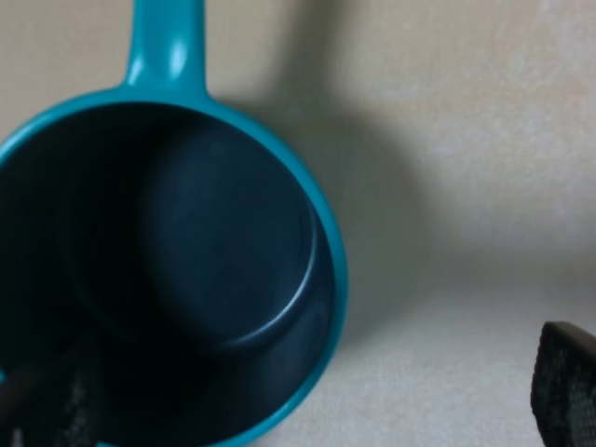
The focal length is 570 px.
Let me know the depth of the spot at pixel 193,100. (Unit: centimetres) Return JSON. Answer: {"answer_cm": 15.0}
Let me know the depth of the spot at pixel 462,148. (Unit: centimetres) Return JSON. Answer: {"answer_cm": 22.0}
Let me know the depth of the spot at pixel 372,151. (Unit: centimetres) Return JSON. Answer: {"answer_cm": 22.0}
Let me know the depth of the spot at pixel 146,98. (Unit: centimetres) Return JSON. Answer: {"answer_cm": 14.8}
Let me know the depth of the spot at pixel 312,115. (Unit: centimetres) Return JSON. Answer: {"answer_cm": 21.7}
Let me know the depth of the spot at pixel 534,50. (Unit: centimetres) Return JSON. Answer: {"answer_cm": 21.3}
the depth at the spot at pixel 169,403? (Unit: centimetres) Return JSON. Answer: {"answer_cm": 19.9}
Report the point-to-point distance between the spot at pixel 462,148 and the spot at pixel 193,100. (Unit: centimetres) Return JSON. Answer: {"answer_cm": 11.5}
